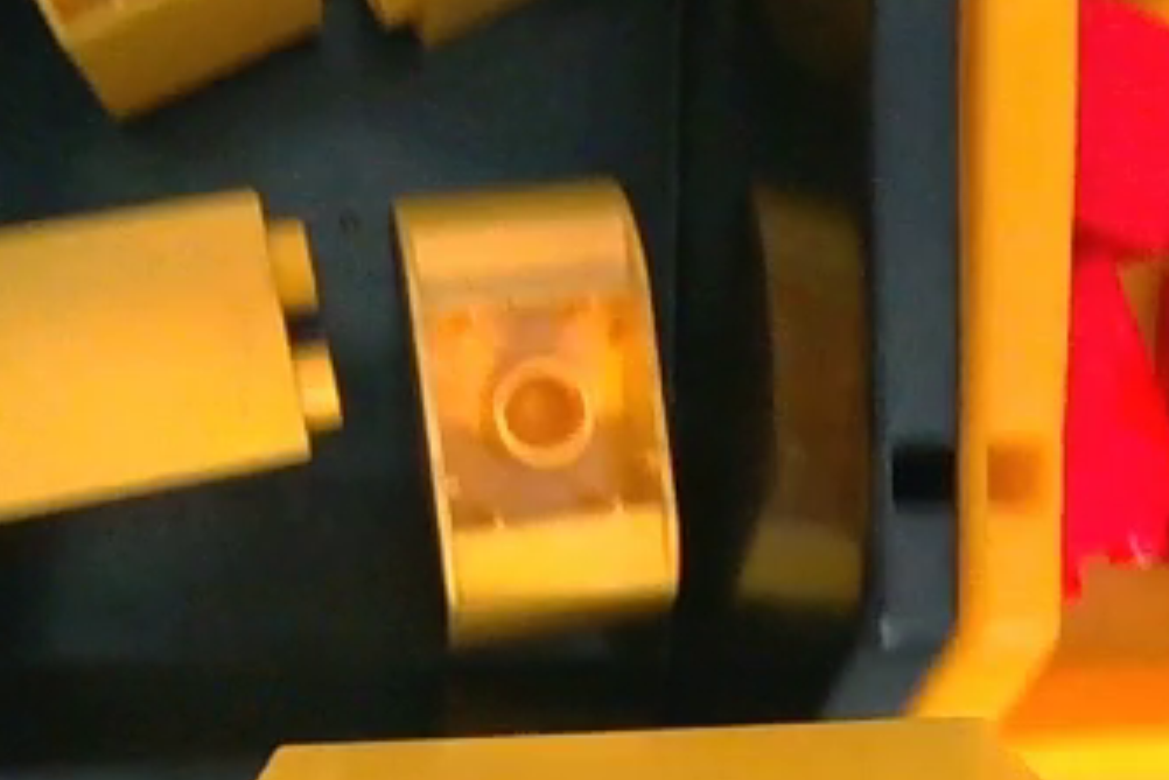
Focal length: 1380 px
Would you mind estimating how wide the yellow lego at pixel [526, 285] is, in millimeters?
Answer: 31 mm
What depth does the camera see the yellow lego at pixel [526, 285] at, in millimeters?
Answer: 184 mm
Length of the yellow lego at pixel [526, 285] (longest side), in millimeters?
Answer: 57 mm
